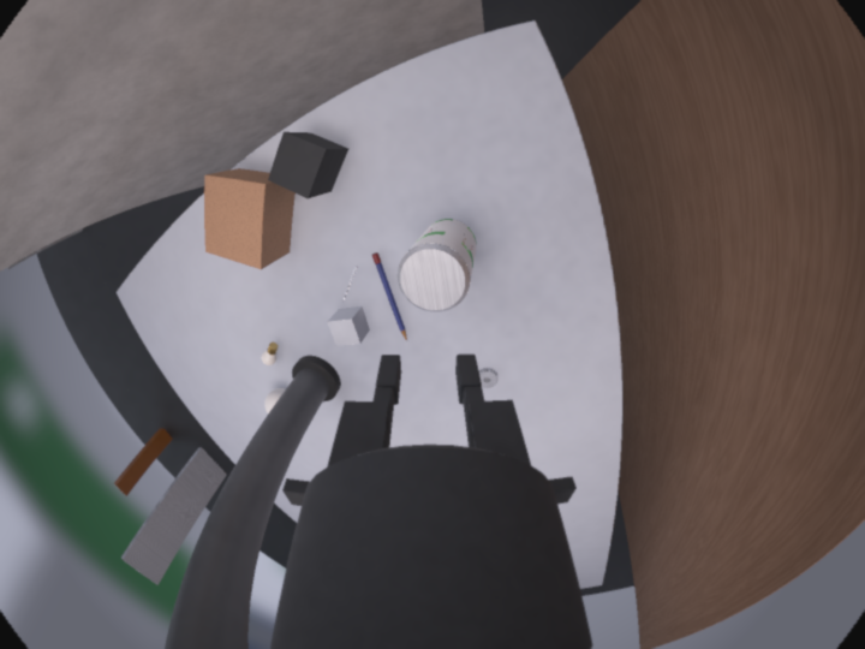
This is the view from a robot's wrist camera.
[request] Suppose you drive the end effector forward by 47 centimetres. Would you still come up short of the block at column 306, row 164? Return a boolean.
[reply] False
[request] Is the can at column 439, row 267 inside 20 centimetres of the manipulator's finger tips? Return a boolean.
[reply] True
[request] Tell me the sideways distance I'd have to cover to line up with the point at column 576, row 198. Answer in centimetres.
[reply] Maybe 17.2 centimetres to the right.
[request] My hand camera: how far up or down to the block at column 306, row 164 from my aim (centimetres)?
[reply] Roughly 9.7 centimetres up.
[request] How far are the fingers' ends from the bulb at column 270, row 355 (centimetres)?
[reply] It measures 44.6 centimetres.
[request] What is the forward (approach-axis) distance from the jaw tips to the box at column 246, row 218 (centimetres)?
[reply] 22.9 centimetres in the pointing direction.
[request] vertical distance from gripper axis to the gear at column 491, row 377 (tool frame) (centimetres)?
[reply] 20.1 centimetres down in the tool frame.
